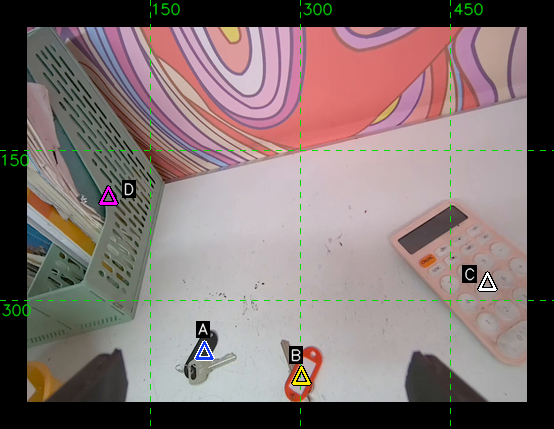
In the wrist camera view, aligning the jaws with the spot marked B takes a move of 0.03 m right and 0.18 m down.
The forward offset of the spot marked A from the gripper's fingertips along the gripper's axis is 0.17 m.
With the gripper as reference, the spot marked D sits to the left.
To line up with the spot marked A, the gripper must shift left.
